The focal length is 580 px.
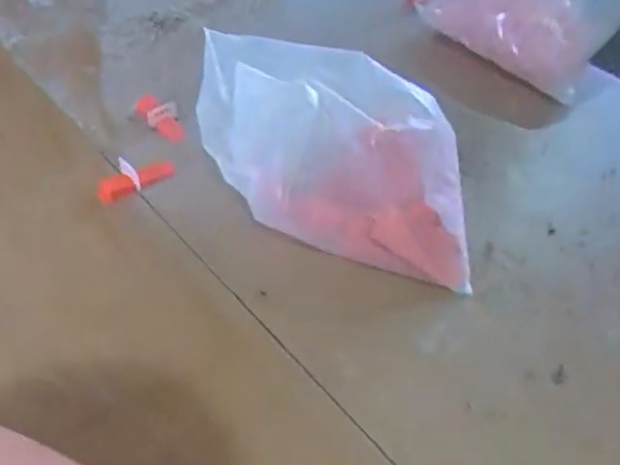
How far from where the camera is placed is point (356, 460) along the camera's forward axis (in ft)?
1.44

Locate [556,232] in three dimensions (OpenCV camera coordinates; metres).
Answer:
(0.245, 0.000, 0.582)

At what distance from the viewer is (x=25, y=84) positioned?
2.384 ft

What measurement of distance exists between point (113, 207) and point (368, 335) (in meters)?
0.30

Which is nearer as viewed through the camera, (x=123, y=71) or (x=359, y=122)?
(x=359, y=122)

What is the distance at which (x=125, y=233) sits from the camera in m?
0.60

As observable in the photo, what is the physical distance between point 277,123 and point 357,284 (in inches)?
6.62

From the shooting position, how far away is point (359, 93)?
53.9 centimetres

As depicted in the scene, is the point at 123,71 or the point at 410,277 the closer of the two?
the point at 410,277

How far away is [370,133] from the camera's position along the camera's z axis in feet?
1.79

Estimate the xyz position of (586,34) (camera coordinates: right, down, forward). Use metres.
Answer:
(0.349, -0.249, 0.735)

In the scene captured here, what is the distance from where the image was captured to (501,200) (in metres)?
0.62

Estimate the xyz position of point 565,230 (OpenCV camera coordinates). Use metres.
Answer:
(0.254, -0.002, 0.580)

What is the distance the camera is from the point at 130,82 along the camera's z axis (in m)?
0.76

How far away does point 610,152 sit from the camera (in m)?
0.66

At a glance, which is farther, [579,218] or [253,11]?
[253,11]

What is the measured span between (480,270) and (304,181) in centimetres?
18.6

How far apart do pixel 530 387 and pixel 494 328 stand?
6.0 centimetres

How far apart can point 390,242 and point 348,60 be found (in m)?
0.18

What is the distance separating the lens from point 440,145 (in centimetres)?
54.4

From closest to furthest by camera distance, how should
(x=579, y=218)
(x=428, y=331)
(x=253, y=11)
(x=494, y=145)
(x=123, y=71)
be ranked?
(x=428, y=331), (x=579, y=218), (x=494, y=145), (x=123, y=71), (x=253, y=11)

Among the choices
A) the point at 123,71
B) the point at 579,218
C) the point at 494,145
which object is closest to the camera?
the point at 579,218

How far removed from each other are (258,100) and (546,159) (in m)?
0.33
